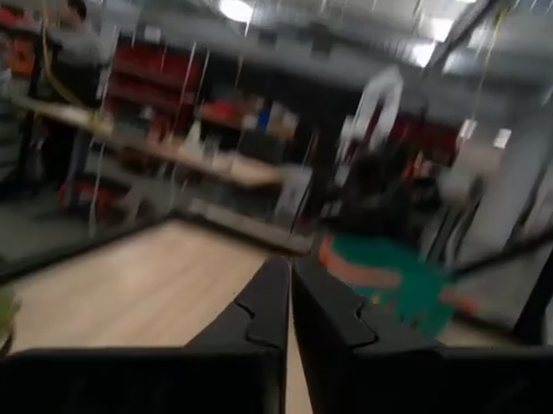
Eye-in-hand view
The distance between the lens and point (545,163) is 4752 millimetres.
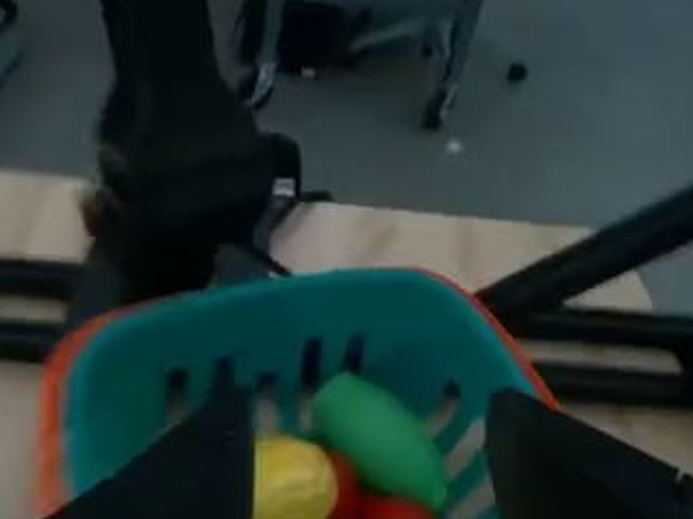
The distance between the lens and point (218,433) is 85 millimetres.
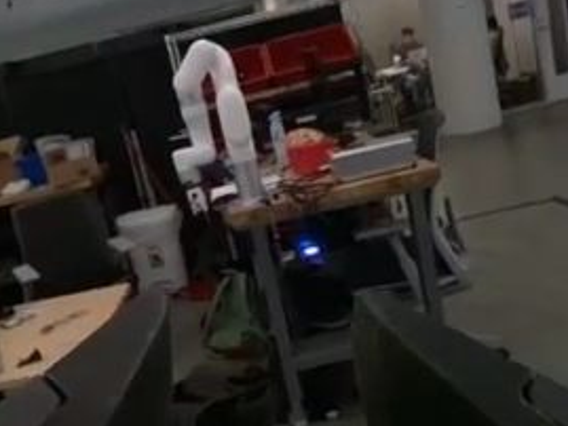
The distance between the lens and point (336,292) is 3024 millimetres.
